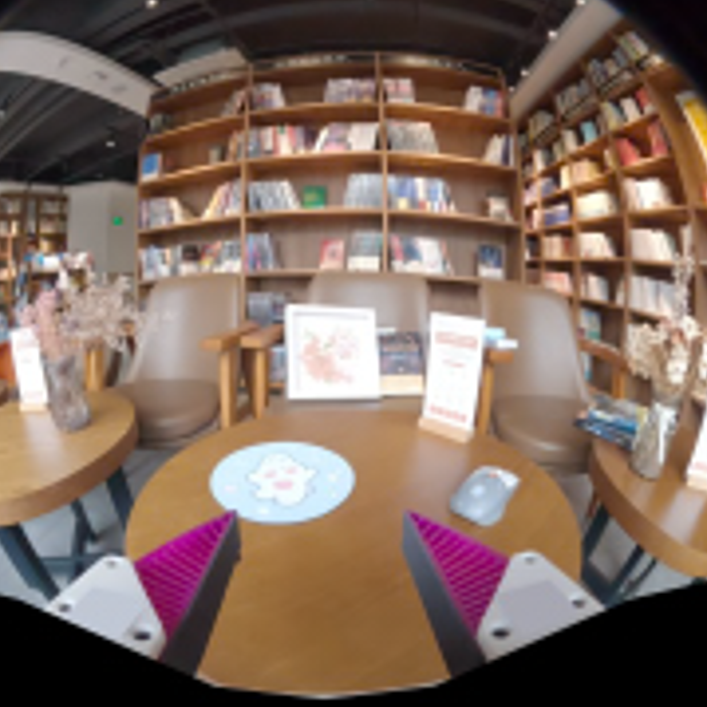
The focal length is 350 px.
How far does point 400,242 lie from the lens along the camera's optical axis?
6.526 ft

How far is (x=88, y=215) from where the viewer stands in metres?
4.811

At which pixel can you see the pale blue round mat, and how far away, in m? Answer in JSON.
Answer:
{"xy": [282, 479], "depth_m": 0.446}

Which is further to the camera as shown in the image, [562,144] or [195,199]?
[562,144]

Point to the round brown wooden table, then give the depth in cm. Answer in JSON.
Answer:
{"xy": [317, 578], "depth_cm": 28.0}

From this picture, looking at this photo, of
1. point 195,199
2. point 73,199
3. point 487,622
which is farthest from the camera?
point 73,199

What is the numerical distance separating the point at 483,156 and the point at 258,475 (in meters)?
2.501

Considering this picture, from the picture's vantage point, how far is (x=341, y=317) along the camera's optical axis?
1.102 metres

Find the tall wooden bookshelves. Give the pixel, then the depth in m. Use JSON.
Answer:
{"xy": [337, 183], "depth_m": 2.171}

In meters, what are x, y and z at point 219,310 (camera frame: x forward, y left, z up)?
(1.254, 0.510, 0.175)

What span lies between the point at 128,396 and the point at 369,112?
2.044 m

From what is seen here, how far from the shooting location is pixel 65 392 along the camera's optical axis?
1.601ft

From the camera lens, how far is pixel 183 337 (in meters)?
1.241

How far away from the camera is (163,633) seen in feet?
0.179

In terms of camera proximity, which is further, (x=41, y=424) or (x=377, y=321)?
(x=377, y=321)

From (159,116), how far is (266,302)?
5.540 feet

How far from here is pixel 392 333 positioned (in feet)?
3.880

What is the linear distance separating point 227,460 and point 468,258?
84.44 inches

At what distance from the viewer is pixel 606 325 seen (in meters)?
2.458

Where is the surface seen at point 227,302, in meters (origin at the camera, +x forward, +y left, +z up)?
(1.259, 0.479, 0.205)
